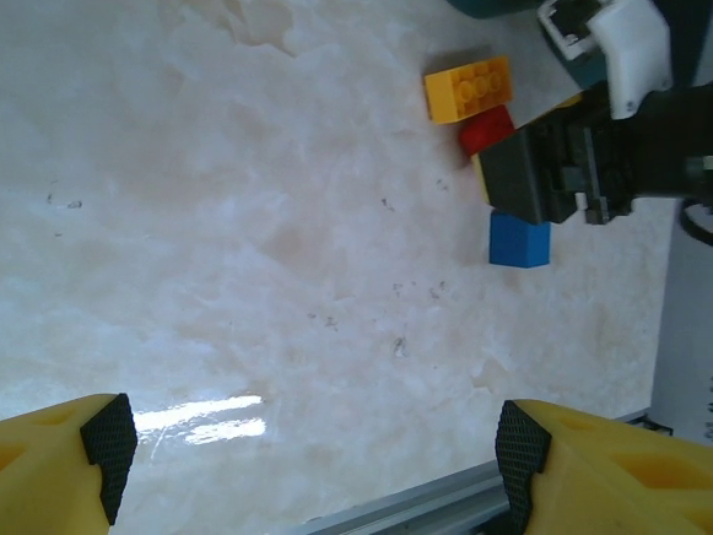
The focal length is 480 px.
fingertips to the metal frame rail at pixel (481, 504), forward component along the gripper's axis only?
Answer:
The metal frame rail at pixel (481, 504): 20 cm.
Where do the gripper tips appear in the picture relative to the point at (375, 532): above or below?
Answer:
In the picture, the gripper tips are above the point at (375, 532).
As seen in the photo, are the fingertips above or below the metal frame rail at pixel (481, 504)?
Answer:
In the photo, the fingertips are above the metal frame rail at pixel (481, 504).
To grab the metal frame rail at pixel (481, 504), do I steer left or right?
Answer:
For the metal frame rail at pixel (481, 504), it's right.
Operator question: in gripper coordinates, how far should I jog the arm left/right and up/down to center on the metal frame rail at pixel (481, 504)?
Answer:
The alignment correction needed for the metal frame rail at pixel (481, 504) in gripper coordinates is 14 cm right and 30 cm down.
